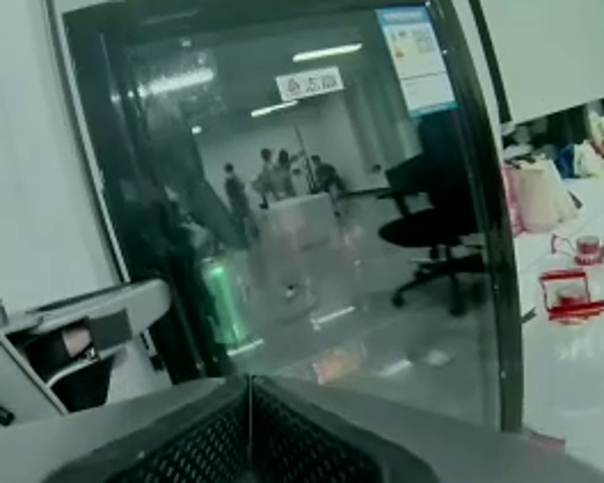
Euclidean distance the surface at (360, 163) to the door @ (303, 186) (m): 0.061
